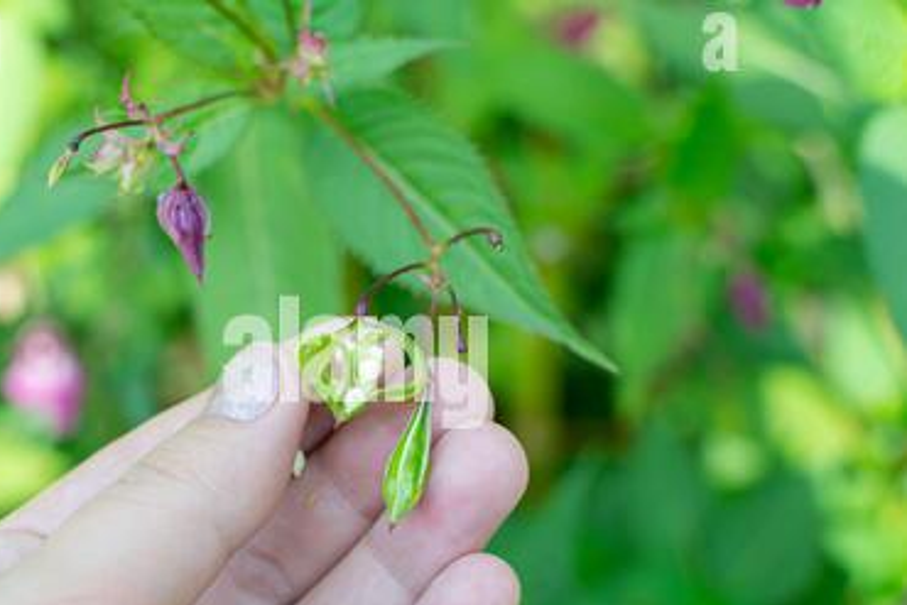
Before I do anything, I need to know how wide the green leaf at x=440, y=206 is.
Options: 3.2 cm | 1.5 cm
3.2 cm
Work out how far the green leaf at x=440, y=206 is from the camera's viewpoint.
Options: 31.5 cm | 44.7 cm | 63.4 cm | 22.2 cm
44.7 cm
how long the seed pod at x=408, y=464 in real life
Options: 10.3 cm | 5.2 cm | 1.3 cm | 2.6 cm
2.6 cm
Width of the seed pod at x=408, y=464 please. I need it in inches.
0.3 in.
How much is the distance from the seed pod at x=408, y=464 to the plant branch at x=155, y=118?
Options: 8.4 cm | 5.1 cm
8.4 cm
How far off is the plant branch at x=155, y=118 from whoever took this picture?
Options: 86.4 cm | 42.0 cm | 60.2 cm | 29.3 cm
42.0 cm
